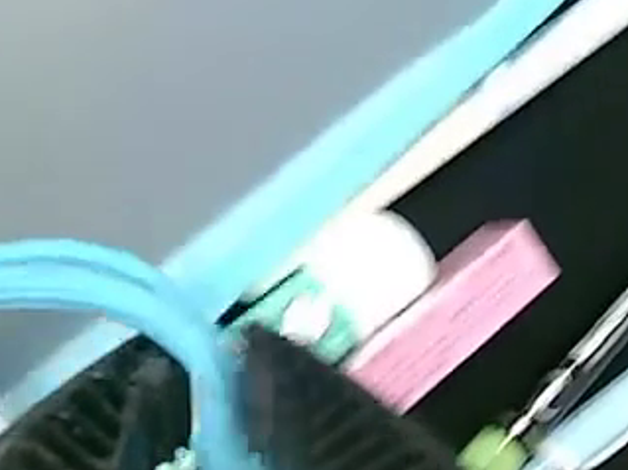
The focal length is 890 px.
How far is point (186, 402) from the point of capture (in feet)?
0.429

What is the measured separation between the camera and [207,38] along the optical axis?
199mm

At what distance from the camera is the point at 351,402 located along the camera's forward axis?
11.6cm

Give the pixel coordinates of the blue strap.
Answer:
[4, 266]

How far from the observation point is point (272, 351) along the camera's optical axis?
5.12 inches

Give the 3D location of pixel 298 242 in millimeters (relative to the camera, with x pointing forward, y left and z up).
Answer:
(196, 3, -2)

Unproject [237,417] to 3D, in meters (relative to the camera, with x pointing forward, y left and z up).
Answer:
(0.131, 0.011, -0.027)

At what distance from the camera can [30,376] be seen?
0.176m

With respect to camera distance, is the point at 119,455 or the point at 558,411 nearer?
the point at 119,455

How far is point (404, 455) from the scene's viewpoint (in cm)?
10.6

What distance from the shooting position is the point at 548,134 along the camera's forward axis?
0.735ft

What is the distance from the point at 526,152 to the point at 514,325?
1.67 inches

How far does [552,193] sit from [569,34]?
41 mm

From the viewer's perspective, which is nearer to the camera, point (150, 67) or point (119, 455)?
point (119, 455)

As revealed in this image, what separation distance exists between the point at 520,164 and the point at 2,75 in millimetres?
122

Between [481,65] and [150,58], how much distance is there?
0.261ft

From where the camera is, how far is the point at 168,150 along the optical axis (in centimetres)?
19.4

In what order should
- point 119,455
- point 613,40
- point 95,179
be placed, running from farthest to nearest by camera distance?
point 613,40
point 95,179
point 119,455
